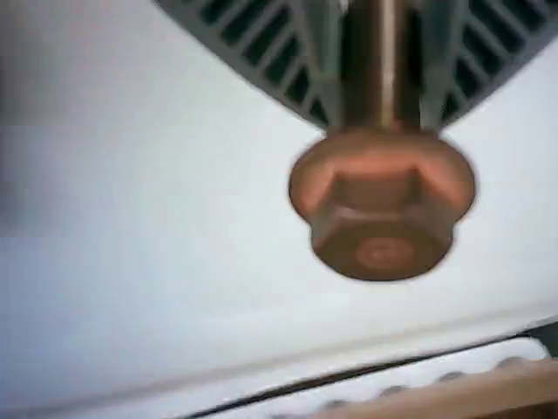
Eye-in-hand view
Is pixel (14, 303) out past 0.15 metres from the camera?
Yes
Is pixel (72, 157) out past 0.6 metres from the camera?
No
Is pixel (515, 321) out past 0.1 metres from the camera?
Yes
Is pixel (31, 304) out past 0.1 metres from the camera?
Yes
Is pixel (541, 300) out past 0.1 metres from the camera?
Yes
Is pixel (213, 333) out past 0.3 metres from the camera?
No
